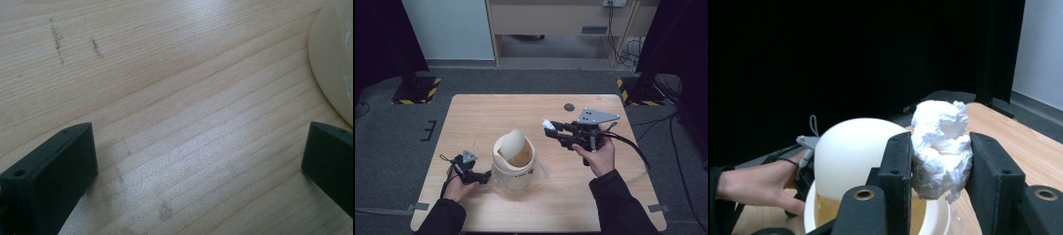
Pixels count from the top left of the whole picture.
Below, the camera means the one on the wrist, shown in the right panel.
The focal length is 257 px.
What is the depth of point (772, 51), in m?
1.071
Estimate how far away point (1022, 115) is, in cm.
178.3
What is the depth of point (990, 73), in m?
1.632
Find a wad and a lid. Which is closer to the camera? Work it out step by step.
Wad: at (937, 128), depth ≈ 9.8 cm
Lid: at (847, 155), depth ≈ 19.3 cm
Compare the depths: 9.8 < 19.3
Closer to the camera: wad
